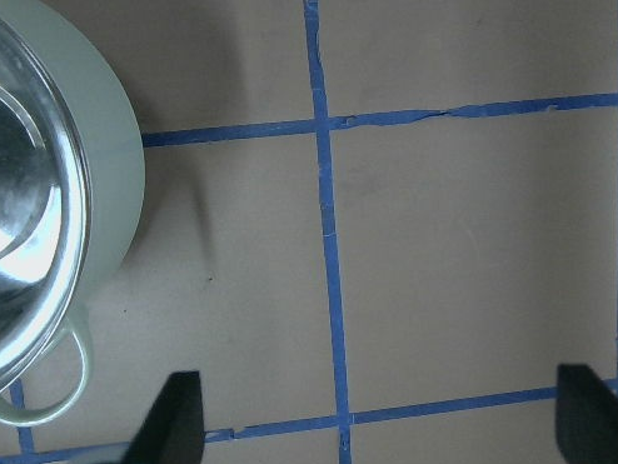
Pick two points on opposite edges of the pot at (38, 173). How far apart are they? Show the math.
Real size ≈ 25.1 cm
Edge pixels: (36, 0), (36, 424)
Size in pixels = 424 - 0 = 424 px
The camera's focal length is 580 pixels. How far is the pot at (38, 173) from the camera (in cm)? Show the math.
Distance from the camera = focal length · real size / size in pixels = 580 · 25.1 / 424 = 34.3 cm
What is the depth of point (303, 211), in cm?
43.4
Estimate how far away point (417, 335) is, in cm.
45.8
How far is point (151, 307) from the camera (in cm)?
43.3
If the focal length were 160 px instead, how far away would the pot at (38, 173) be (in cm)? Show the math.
Distance from the camera = focal length · real size / size in pixels = 160 · 25.1 / 424 = 9.5 cm
